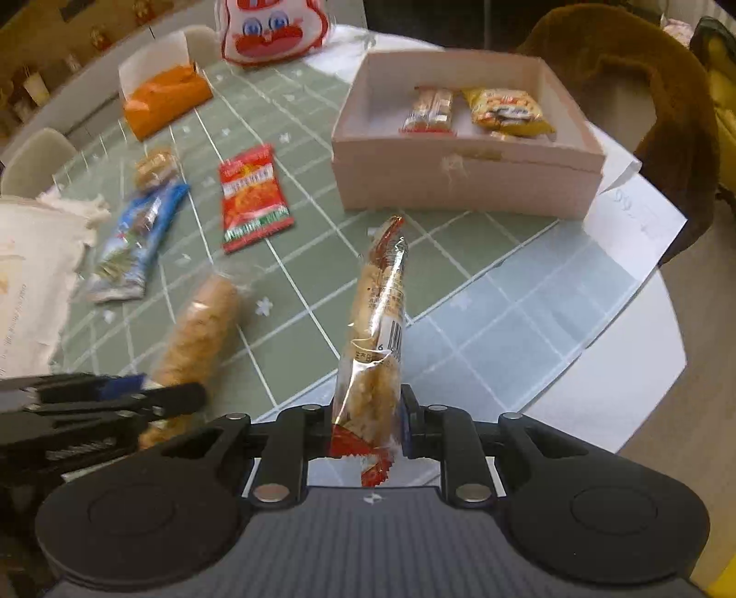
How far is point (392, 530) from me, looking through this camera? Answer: Approx. 4.8 centimetres.
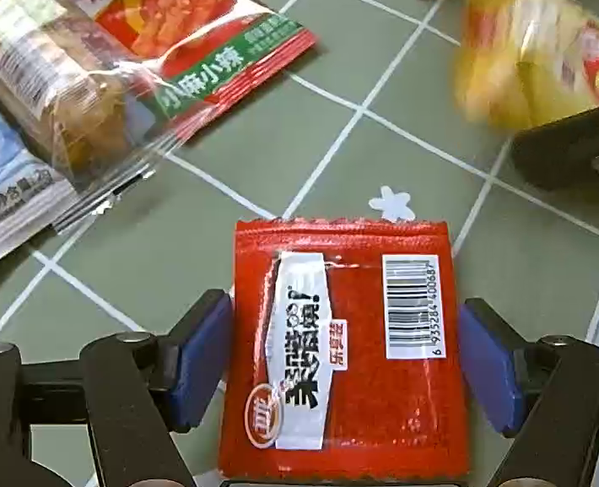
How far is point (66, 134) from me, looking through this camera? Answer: Approx. 17.4 centimetres.
